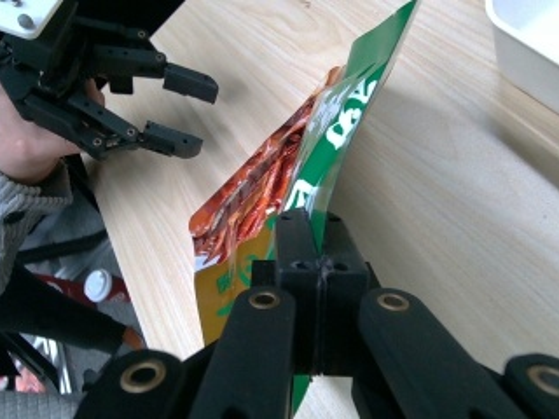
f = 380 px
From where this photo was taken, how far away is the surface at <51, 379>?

117.1 cm

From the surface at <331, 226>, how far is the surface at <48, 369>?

141.5 cm

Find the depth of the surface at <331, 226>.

10.8 cm

